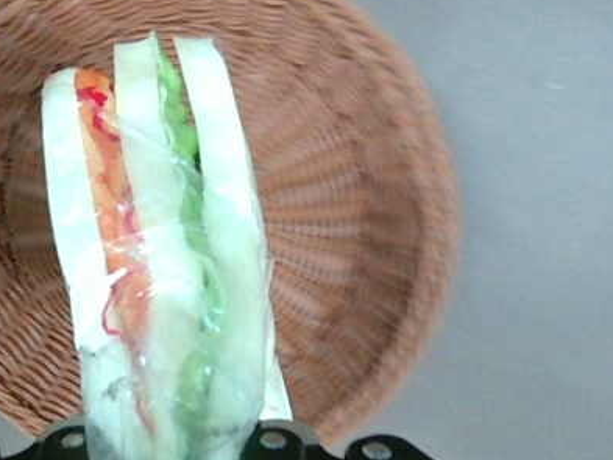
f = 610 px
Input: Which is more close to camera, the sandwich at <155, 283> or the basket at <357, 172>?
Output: The sandwich.
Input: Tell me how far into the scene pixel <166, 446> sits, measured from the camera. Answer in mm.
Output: 109 mm.
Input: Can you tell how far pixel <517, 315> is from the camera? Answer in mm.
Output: 383 mm.
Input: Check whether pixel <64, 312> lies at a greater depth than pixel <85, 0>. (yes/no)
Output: Yes.
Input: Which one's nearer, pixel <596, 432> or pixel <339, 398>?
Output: Pixel <339, 398>.
